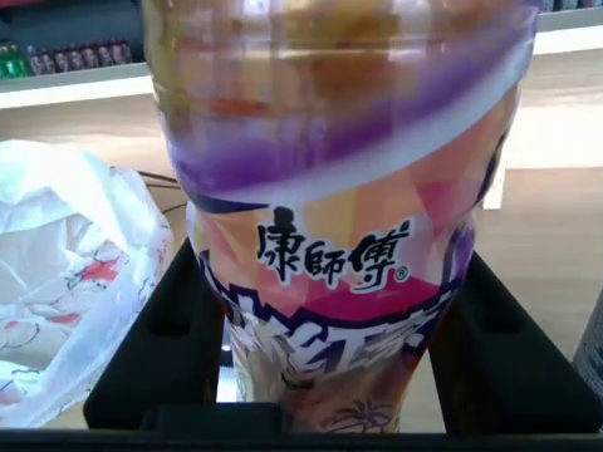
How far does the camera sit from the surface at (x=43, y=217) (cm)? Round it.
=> 47
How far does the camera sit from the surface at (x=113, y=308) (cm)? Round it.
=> 34
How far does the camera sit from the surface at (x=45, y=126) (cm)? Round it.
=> 59
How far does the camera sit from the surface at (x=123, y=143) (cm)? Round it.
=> 59
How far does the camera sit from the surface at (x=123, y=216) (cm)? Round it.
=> 42
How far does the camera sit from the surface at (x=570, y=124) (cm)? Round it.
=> 46
